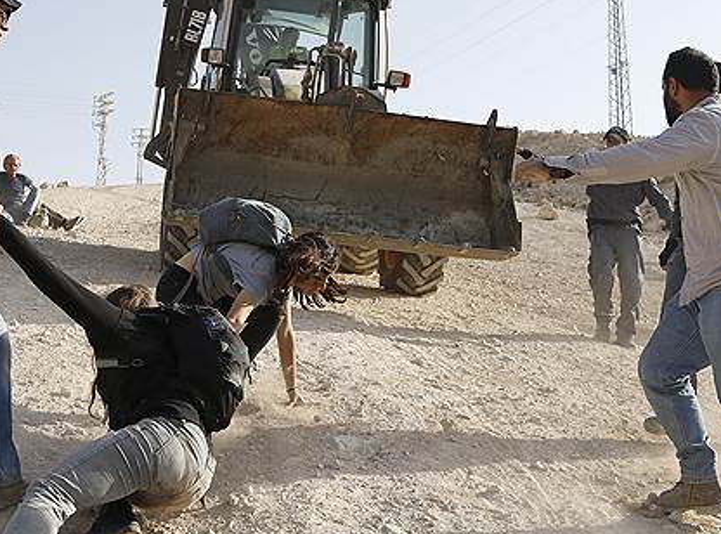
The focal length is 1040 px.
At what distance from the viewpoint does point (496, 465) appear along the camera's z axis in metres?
4.51

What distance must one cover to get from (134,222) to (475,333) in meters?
7.73

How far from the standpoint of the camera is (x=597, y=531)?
3960mm

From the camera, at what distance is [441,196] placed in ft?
24.9

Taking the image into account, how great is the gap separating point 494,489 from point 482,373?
1935mm

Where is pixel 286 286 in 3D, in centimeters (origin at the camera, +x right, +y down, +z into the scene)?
(-28, 7, 391)

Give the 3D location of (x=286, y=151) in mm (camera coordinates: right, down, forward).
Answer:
(-544, -850, 7645)

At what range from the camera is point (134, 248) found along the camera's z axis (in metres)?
10.7

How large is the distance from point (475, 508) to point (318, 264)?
112cm

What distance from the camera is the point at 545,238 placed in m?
15.8

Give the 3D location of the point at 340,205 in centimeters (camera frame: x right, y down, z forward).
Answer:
(-15, -45, 756)

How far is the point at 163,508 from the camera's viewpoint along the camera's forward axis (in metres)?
3.30

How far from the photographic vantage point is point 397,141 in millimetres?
7659

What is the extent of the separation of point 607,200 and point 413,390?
11.0 feet

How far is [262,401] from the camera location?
4.93 metres

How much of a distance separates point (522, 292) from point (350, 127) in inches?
146

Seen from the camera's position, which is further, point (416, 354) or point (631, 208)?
point (631, 208)

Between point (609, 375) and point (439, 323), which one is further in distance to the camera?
point (439, 323)

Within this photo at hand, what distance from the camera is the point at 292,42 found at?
9.27m

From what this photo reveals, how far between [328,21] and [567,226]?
8.84 metres

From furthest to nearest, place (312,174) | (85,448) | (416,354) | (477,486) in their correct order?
(312,174) → (416,354) → (477,486) → (85,448)

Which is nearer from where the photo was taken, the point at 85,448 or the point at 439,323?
the point at 85,448

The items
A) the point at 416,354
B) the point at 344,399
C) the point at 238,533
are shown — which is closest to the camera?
the point at 238,533
